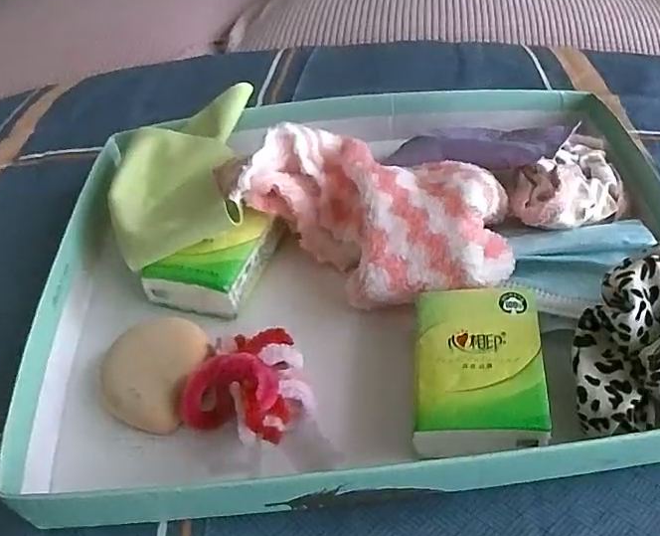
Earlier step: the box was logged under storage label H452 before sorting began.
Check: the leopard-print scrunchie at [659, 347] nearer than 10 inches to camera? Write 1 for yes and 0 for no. 1
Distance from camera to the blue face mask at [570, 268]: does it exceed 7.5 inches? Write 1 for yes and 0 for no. 1
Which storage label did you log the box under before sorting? The box was logged under storage label H452.
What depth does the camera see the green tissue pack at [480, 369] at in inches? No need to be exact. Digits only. 8
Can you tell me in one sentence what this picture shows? It shows a shallow teal-edged box holding tissue packs, cloths, hair scrunchies and other small soft items, resting on a dark blue patterned fabric.
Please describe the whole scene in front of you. A shallow box with a teal rim and a white inside sits on dark blue fabric with tan and white stripes. Inside are two green tissue packs, a light green cloth, a pink and white checked cloth, a beige rounded object, some red and pink hair ties, and several fabric items along the right side. Behind the box there is a pinkish ribbed surface.
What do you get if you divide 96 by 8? It is 12.
